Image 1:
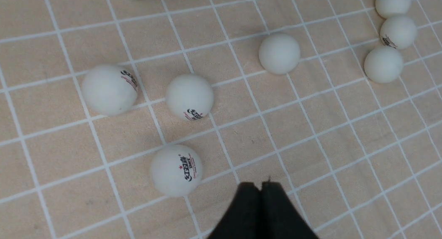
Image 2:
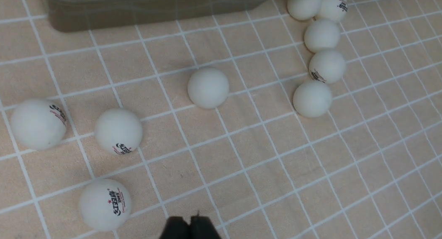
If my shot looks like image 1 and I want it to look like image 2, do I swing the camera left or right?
right

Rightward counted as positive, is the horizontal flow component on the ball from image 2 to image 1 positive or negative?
positive

